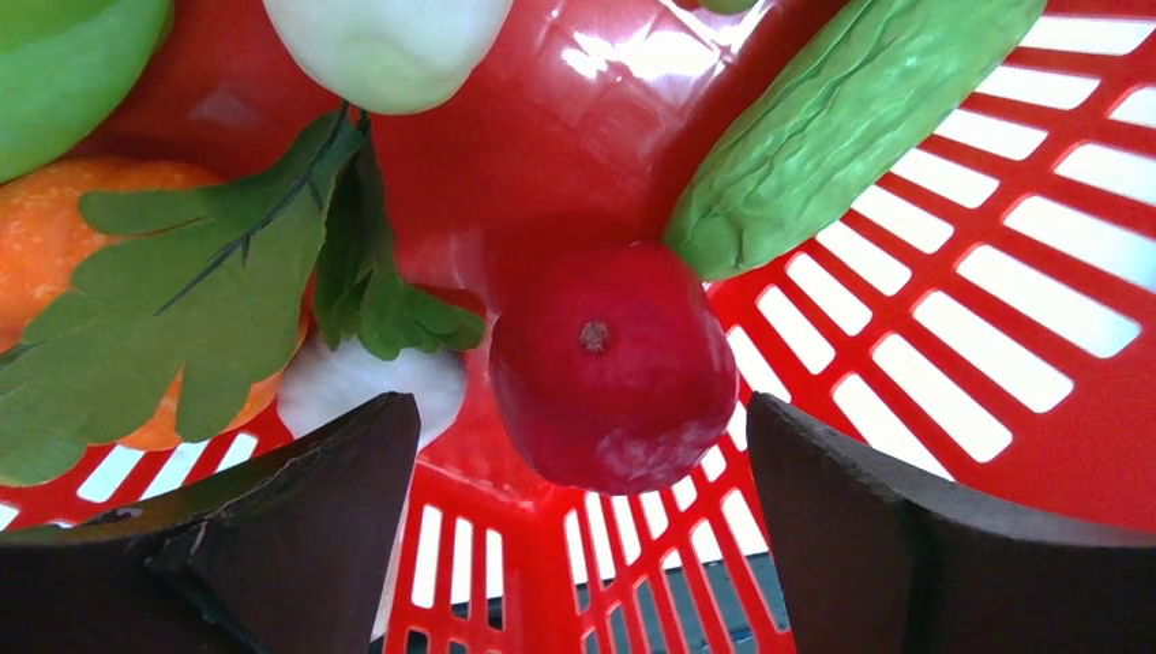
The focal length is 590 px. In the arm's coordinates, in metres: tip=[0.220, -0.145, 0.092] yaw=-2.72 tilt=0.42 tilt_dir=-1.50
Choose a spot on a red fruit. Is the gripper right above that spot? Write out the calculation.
Red fruit: at (605, 368)
Going straight down, the gripper lands at: (576, 405)
Offset right in the image ≈ 0.007 m
Offset up in the image ≈ 0.011 m
Image right, in the arm's axes = (cos(yaw), sin(yaw)) = (cos(-2.72), sin(-2.72)) = (-0.912, -0.409)
Image up, in the arm's axes = (-sin(yaw), cos(yaw)) = (0.409, -0.912)
Move = offset right · image right + offset up · image up = 0.007 · (-0.912, -0.409) + 0.011 · (0.409, -0.912) = (-0.002, -0.013) m
Goal = tip + move = (0.220, -0.145) + (-0.002, -0.013) = (0.218, -0.158) m
Distance to move = √((-0.002)² + (-0.013)²) = 0.013 m
Lined up (within 0.02 m)? 0.013 < 0.02, so yes
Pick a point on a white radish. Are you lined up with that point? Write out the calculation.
White radish: at (389, 48)
Going straight down, the gripper lands at: (576, 405)
Offset right in the image ≈ -0.036 m
Offset up in the image ≈ 0.083 m
Image right, in the arm's axes = (cos(yaw), sin(yaw)) = (cos(-2.72), sin(-2.72)) = (-0.912, -0.409)
Image up, in the arm's axes = (-sin(yaw), cos(yaw)) = (0.409, -0.912)
Move = offset right · image right + offset up · image up = -0.036 · (-0.912, -0.409) + 0.083 · (0.409, -0.912) = (0.067, -0.061) m
Goal = tip + move = (0.220, -0.145) + (0.067, -0.061) = (0.287, -0.206) m
Distance to move = √(0.067² + (-0.061)²) = 0.091 m
Lined up (within 0.02 m)? 0.091 ≥ 0.02, so no
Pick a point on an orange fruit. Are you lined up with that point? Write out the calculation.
Orange fruit: at (55, 232)
Going straight down, the gripper lands at: (576, 405)
Offset right in the image ≈ -0.117 m
Offset up in the image ≈ 0.046 m
Image right, in the arm's axes = (cos(yaw), sin(yaw)) = (cos(-2.72), sin(-2.72)) = (-0.912, -0.409)
Image up, in the arm's axes = (-sin(yaw), cos(yaw)) = (0.409, -0.912)
Move = offset right · image right + offset up · image up = -0.117 · (-0.912, -0.409) + 0.046 · (0.409, -0.912) = (0.126, 0.006) m
Goal = tip + move = (0.220, -0.145) + (0.126, 0.006) = (0.346, -0.139) m
Distance to move = √(0.126² + 0.006²) = 0.126 m
Lined up (within 0.02 m)? 0.126 ≥ 0.02, so no
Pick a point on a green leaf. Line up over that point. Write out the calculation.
Green leaf: at (203, 286)
Going straight down, the gripper lands at: (576, 405)
Offset right in the image ≈ -0.083 m
Offset up in the image ≈ 0.035 m
Image right, in the arm's axes = (cos(yaw), sin(yaw)) = (cos(-2.72), sin(-2.72)) = (-0.912, -0.409)
Image up, in the arm's axes = (-sin(yaw), cos(yaw)) = (0.409, -0.912)
Move = offset right · image right + offset up · image up = -0.083 · (-0.912, -0.409) + 0.035 · (0.409, -0.912) = (0.090, 0.002) m
Goal = tip + move = (0.220, -0.145) + (0.090, 0.002) = (0.310, -0.143) m
Distance to move = √(0.090² + 0.002²) = 0.090 m
Lined up before the move (within 0.02 m)? 0.090 ≥ 0.02, so no
